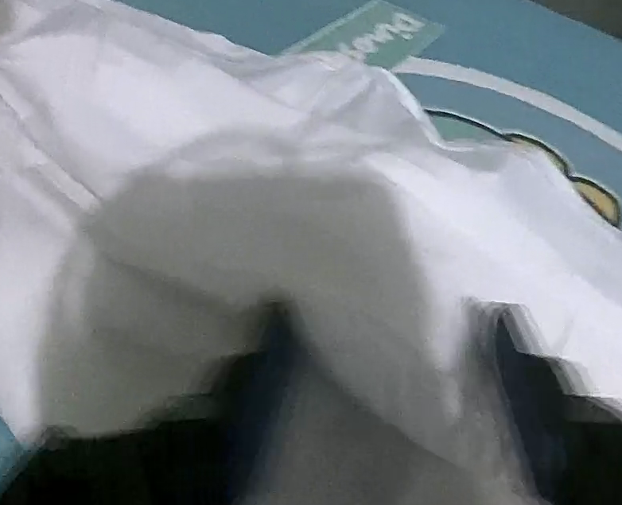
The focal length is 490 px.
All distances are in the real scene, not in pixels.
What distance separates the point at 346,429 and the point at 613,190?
7.91 inches

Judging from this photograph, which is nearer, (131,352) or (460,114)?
(131,352)

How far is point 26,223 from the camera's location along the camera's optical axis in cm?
18.2

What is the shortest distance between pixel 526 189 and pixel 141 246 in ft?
0.509

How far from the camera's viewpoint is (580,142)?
254 millimetres

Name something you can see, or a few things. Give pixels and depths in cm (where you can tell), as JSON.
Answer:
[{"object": "white garment", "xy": [239, 160]}, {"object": "table", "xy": [557, 64], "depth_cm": 30.9}]

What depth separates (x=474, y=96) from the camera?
0.275 m

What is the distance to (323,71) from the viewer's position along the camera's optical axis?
0.241 meters

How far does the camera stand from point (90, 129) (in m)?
0.205

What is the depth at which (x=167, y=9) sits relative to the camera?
1.047 feet

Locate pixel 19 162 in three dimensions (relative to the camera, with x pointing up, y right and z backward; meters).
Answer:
(0.037, -0.139, -0.199)

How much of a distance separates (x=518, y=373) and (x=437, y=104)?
0.210m

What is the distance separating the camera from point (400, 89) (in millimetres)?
240

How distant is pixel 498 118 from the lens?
26.3 centimetres

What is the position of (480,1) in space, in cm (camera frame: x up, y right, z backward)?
(21.6, 14.2, -36.2)

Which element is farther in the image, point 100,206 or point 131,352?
point 100,206

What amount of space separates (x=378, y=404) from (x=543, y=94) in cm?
24.5

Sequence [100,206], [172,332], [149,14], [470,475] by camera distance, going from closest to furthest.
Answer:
[470,475]
[172,332]
[100,206]
[149,14]
